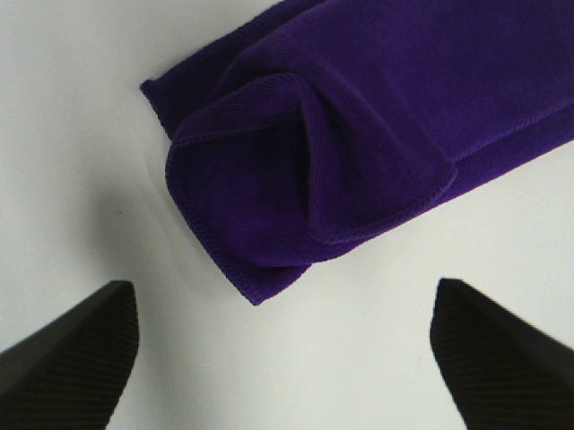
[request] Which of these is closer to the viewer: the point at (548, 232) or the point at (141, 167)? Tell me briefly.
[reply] Pretty sure it's the point at (141, 167).
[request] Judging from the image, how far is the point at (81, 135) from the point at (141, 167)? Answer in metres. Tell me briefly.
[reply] It's about 0.028 metres.
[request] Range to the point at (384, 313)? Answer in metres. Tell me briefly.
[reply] Approximately 0.232 metres.
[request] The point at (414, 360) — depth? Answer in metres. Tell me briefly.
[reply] Its depth is about 0.239 metres.
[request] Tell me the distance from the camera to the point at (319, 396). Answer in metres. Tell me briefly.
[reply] The point at (319, 396) sits about 0.228 metres away.
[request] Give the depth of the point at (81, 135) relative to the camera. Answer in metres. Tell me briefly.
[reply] The depth is 0.192 metres.
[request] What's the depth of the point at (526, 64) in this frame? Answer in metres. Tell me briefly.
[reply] The camera is 0.232 metres from the point at (526, 64).
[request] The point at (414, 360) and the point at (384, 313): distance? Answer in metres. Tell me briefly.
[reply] Roughly 0.033 metres.
